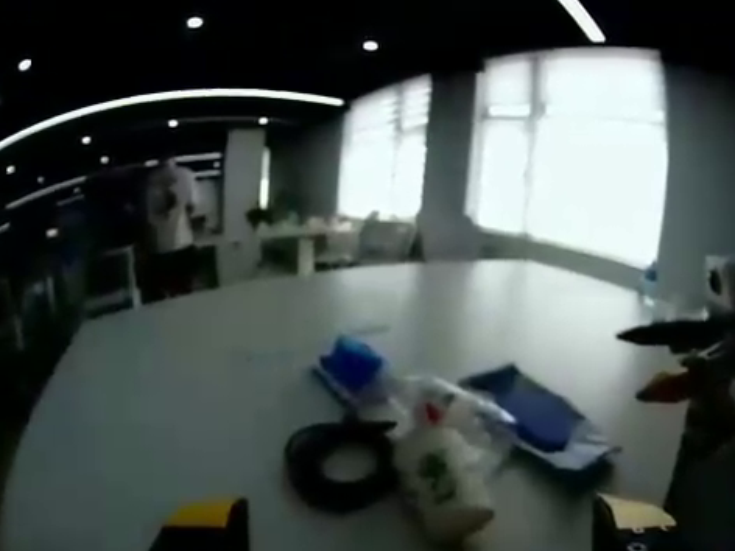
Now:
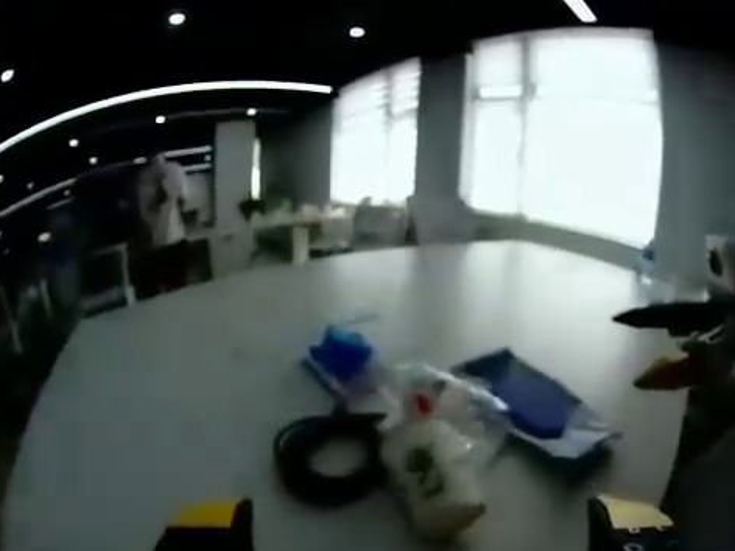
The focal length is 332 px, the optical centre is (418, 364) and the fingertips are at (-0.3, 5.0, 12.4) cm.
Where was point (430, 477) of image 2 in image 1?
[442, 482]
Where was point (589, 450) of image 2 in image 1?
[592, 463]
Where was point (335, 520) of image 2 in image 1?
[345, 524]
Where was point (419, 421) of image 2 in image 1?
[430, 429]
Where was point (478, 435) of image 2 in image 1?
[485, 445]
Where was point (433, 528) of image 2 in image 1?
[445, 530]
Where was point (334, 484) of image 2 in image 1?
[344, 489]
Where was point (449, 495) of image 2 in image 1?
[461, 499]
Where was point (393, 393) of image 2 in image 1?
[402, 402]
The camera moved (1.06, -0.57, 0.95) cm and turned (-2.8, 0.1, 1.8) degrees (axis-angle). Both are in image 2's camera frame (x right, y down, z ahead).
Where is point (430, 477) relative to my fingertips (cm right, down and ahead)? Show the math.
In image 1: (442, 482)
Lens distortion: too large to triangulate
Estimated depth ≈ 22.4 cm
Right of the camera ≈ 0.8 cm
Down from the camera ≈ 7.9 cm
Offset = (right, down, depth) - fingertips = (0.8, 7.9, 22.4) - (-0.3, 5.0, 12.4) = (1.1, 2.9, 10.0) cm
Would the fingertips close on that exact spot? no
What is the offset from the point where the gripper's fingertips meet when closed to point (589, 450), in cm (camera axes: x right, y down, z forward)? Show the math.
In image 1: (592, 463)
Lens distortion: too large to triangulate
Estimated depth ≈ 29.2 cm
Right of the camera ≈ 17.1 cm
Down from the camera ≈ 8.6 cm
Offset = (right, down, depth) - fingertips = (17.1, 8.6, 29.2) - (-0.3, 5.0, 12.4) = (17.4, 3.6, 16.8) cm
Would the fingertips close on that exact spot? no
